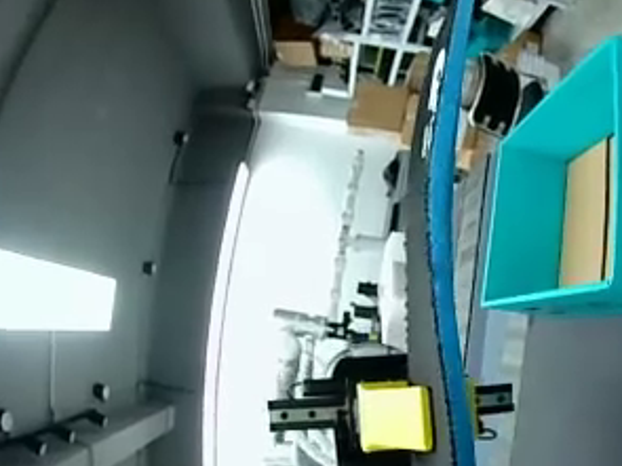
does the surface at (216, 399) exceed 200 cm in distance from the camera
Yep
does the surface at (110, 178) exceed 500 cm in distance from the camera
Nope
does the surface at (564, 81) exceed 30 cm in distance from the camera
Yep
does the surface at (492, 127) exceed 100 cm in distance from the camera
Yep
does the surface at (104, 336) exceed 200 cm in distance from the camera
Yep
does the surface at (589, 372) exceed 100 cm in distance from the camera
Nope
